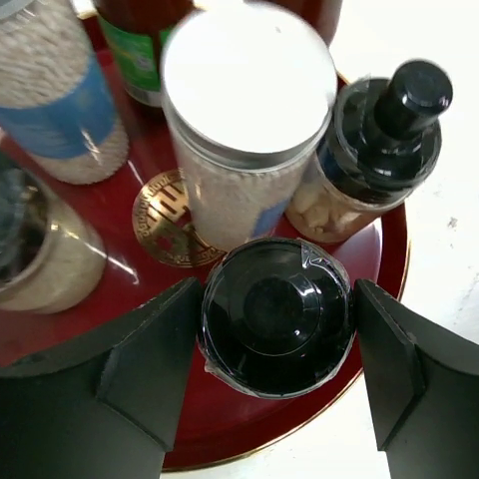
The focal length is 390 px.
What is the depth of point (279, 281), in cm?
12.9
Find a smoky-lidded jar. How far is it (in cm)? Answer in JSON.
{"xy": [379, 149], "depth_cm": 17.2}
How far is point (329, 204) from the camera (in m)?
0.21
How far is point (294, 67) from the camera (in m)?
0.13
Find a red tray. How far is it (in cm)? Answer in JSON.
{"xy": [227, 424], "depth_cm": 23.8}
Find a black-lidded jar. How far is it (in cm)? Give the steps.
Pixel: (277, 328)
Edge pixels: (268, 397), (288, 240)
Size in pixels = sqrt((288 - 268)^2 + (397 - 240)^2) = 158 px
Real size: about 5.3 cm
Distance from the camera = focal length * real size / size in pixels = 390 * 5.3 / 158 = 13.1 cm
